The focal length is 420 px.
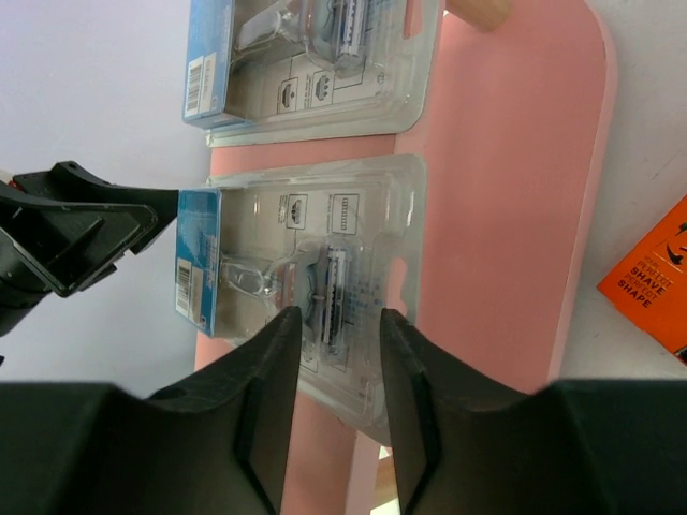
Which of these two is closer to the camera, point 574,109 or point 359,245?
point 359,245

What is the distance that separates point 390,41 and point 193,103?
0.493ft

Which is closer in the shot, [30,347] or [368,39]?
[368,39]

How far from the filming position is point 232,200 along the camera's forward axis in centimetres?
23.5

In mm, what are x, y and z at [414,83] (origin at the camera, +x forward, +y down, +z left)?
(145, -59, -25)

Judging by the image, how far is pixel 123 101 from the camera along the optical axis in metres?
0.67

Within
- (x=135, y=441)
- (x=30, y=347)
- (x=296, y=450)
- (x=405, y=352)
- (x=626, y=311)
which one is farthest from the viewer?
(x=30, y=347)

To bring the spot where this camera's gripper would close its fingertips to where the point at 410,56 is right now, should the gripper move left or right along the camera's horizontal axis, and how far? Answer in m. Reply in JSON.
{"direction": "right", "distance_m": 0.027}

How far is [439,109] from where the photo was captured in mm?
341

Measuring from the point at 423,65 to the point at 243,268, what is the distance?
0.12 meters

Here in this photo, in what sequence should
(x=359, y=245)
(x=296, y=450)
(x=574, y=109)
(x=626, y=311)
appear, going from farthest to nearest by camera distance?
(x=574, y=109) > (x=626, y=311) > (x=296, y=450) > (x=359, y=245)

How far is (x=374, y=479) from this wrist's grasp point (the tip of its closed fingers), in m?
0.08

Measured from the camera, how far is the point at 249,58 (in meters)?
0.22

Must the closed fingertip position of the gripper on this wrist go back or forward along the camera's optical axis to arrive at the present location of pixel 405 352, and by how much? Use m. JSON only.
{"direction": "back", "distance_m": 0.052}

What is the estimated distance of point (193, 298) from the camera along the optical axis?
249 millimetres

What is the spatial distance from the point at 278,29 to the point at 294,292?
0.12 metres

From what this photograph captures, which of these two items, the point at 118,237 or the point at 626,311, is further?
the point at 118,237

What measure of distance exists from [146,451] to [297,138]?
176 mm

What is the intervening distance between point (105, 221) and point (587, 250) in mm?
330

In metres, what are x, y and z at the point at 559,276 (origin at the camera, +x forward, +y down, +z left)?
(0.265, 0.013, -0.138)

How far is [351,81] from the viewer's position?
0.554ft

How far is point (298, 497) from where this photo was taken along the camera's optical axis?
195 millimetres

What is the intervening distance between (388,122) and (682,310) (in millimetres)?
189

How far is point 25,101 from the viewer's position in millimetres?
597

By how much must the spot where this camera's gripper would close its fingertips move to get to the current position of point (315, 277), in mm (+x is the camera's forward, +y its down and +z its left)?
(19, -10, 7)

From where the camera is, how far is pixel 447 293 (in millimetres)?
333

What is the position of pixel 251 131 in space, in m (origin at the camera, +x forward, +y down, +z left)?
(0.240, -0.071, 0.051)
